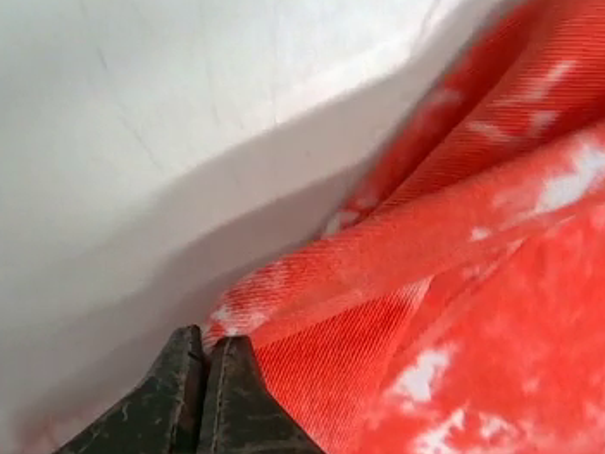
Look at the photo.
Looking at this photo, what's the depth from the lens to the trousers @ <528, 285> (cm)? 18.6 centimeters.
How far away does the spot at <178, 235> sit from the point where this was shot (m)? 0.163 meters.
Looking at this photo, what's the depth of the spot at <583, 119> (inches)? 6.5 inches.
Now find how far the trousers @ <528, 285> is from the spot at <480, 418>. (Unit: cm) 4.3 centimeters.
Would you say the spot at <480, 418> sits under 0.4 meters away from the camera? Yes.
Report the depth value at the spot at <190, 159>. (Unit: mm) 157 millimeters.
